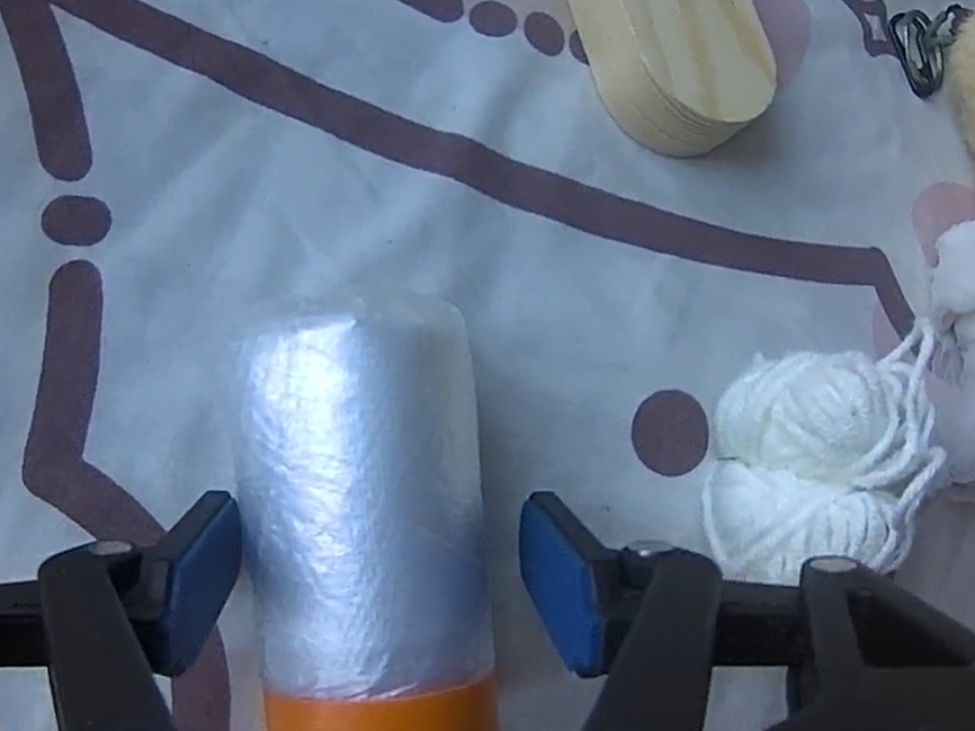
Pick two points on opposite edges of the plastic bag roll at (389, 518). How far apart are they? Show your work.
Actual size ≈ 4.1 cm
Endpoints: (247, 529), (481, 512)
Apparent size = √((481 - 247)² + (529 - 512)²) = 235 px
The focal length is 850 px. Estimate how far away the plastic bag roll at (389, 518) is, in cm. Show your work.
Distance = focal length · actual size / apparent size = 850 · 4.1 / 235 = 14.8 cm
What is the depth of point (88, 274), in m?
0.173
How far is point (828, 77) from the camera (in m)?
0.229
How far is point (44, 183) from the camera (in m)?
0.176
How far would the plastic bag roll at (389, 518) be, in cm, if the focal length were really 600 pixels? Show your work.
Distance = focal length · actual size / apparent size = 600 · 4.1 / 235 = 10.5 cm
